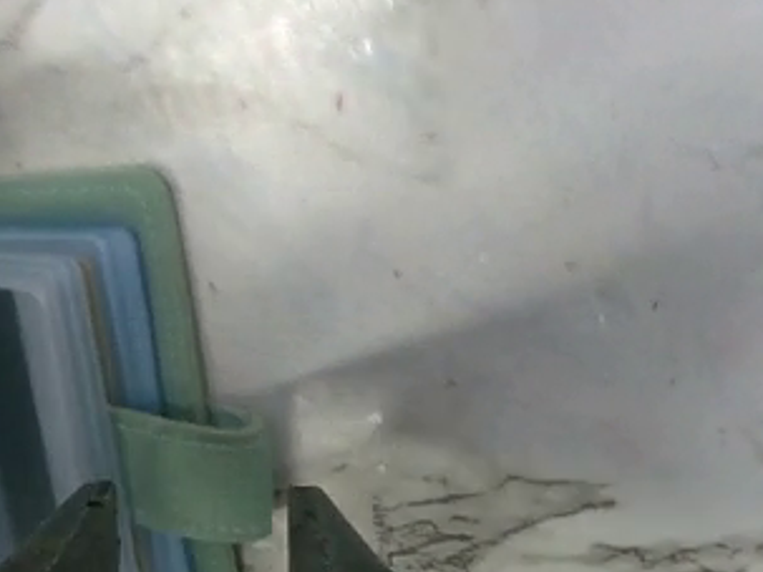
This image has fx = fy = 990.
Question: Could a parallel gripper set to 57 mm close around the strap?
a. Yes
b. No
Answer: a

Question: Which sits further from the lens, the strap or the desk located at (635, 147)?
a. the strap
b. the desk
Answer: a

Question: In three-dimensional space, how far apart are the desk and the strap located at (202, 457)?
a. 81 mm
b. 37 mm
Answer: a

